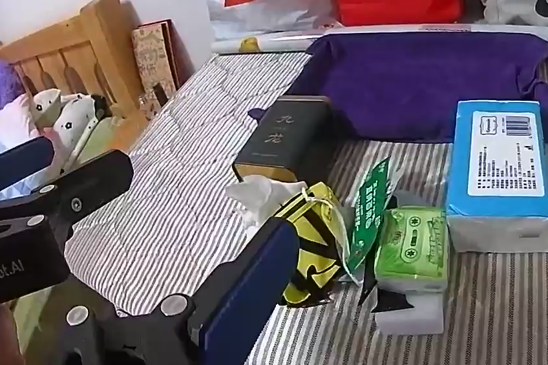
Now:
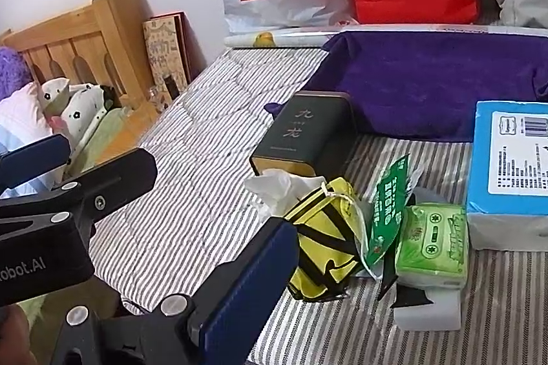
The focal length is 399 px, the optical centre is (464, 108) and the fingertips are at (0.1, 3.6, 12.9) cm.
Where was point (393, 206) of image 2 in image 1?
[373, 210]
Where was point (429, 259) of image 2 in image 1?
[408, 263]
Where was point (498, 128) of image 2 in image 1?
[479, 129]
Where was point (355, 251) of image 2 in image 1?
[337, 256]
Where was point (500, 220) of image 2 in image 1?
[481, 222]
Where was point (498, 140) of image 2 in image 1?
[478, 140]
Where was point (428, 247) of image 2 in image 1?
[407, 251]
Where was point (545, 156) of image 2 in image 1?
[526, 156]
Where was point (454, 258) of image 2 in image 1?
[433, 262]
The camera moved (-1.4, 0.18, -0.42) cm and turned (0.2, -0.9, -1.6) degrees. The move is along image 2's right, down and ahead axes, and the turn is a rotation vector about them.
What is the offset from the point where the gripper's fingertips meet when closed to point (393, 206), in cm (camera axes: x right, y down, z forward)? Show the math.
Same point in image 1: (373, 210)
Lens distortion: too large to triangulate
Estimated depth ≈ 34.2 cm
Right of the camera ≈ -6.4 cm
Down from the camera ≈ 8.7 cm
Offset = (right, down, depth) - fingertips = (-6.4, 8.7, 34.2) - (0.1, 3.6, 12.9) = (-6.5, 5.1, 21.3) cm
Would closing now pinch that exact spot? no
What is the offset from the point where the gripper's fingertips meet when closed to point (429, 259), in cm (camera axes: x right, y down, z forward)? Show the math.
Same point in image 1: (408, 263)
Lens distortion: too large to triangulate
Estimated depth ≈ 28.1 cm
Right of the camera ≈ -2.7 cm
Down from the camera ≈ 11.3 cm
Offset = (right, down, depth) - fingertips = (-2.7, 11.3, 28.1) - (0.1, 3.6, 12.9) = (-2.8, 7.7, 15.2) cm
Would closing now pinch that exact spot? no
